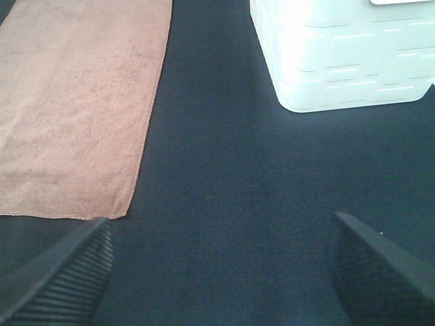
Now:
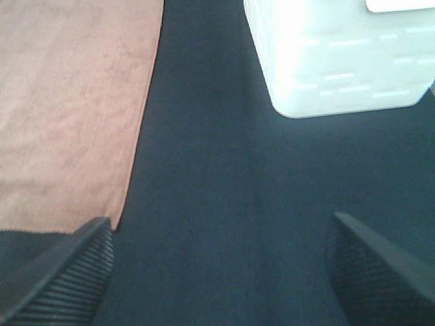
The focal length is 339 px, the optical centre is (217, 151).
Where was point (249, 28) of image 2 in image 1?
[255, 28]
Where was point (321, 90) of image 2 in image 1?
[325, 84]
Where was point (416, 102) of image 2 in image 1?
[421, 97]
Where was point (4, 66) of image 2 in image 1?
[18, 65]
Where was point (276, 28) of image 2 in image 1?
[282, 23]
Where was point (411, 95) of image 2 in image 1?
[415, 90]
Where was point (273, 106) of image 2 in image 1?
[279, 101]
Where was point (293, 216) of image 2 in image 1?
[300, 205]
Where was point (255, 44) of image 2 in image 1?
[260, 45]
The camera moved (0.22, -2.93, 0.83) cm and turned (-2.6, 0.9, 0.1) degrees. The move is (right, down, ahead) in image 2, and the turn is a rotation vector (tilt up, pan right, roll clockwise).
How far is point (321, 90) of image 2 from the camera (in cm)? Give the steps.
Same point in image 1: (325, 84)
Lens distortion: small
Corrected for the turn = (325, 84) rotated by (2.6, -0.9, -0.1) degrees = (320, 68)
Shift in y = 68 - 90 = -22 px
Pixels from centre = 68 - 151 = -83 px
Depth = (focal length × move down - pixels from centre × move ahead) / shift = (339 × (-2.93) - (-83) × 0.83) / (-22) = (-993.27 - (-68.89)) / (-22) = -924.38 / (-22) = 42.0 cm
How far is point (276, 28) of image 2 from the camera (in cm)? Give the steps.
Same point in image 1: (282, 23)
Lens distortion: small
Corrected for the turn = (282, 23) rotated by (2.6, -0.9, -0.1) degrees = (277, 5)
Shift in y = 5 - 28 = -23 px
Pixels from centre = 5 - 151 = -146 px
Depth = (focal length × move down - pixels from centre × move ahead) / shift = (339 × (-2.93) - (-146) × 0.83) / (-23) = (-993.27 - (-121.18)) / (-23) = -872.09 / (-23) = 37.9 cm
